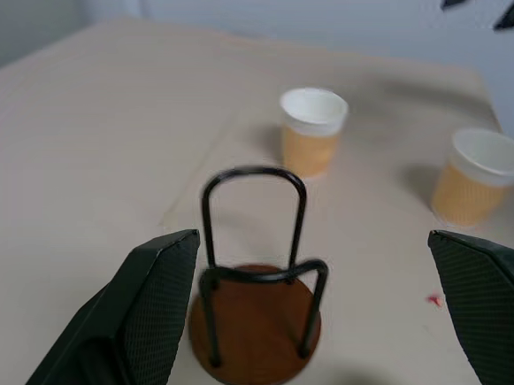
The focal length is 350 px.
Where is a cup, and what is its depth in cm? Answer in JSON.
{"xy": [315, 112], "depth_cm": 39.8}
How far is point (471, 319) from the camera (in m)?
0.080
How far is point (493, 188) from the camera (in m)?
0.326
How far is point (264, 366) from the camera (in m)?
0.251
